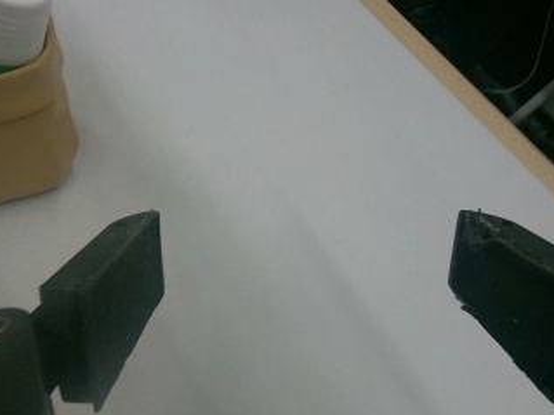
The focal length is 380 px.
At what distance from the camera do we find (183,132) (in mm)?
231

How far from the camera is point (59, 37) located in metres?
0.238

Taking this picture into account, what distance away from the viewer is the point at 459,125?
0.351 m

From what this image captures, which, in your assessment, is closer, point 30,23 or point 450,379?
point 30,23

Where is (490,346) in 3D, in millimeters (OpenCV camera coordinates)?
(129, 84, 227)

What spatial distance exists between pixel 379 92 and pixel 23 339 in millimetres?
329

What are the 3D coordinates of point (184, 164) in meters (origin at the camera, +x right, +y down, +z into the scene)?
(-0.053, -0.025, 0.219)

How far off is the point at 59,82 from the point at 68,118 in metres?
0.023

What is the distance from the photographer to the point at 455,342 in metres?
0.220

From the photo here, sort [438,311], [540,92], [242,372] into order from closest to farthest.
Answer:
[242,372], [438,311], [540,92]

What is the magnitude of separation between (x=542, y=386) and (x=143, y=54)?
271mm

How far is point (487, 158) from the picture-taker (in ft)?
1.103

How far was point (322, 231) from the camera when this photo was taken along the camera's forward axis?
0.228 metres

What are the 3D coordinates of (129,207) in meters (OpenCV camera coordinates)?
(-0.076, 0.000, 0.193)

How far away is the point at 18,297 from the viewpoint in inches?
6.06

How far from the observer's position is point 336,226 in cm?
23.4

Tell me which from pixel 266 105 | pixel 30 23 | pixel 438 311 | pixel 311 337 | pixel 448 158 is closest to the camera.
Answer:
pixel 30 23

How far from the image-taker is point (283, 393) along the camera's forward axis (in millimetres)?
171

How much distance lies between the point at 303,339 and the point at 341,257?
0.056m

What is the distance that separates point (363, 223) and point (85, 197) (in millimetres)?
163

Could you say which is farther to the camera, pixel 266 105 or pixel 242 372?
pixel 266 105

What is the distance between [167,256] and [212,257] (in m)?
0.023

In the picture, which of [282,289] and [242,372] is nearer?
[242,372]
